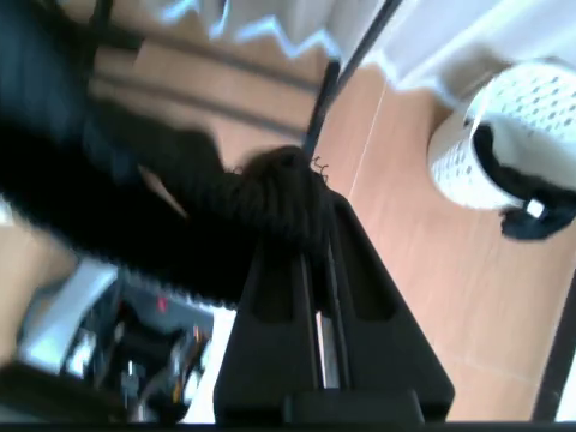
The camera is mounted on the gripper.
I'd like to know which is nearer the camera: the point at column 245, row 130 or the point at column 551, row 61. point at column 551, row 61
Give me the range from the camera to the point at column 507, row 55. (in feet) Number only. 3.3
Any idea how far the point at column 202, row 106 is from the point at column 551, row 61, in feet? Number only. 3.3
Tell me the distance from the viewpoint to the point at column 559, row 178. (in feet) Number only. 3.8
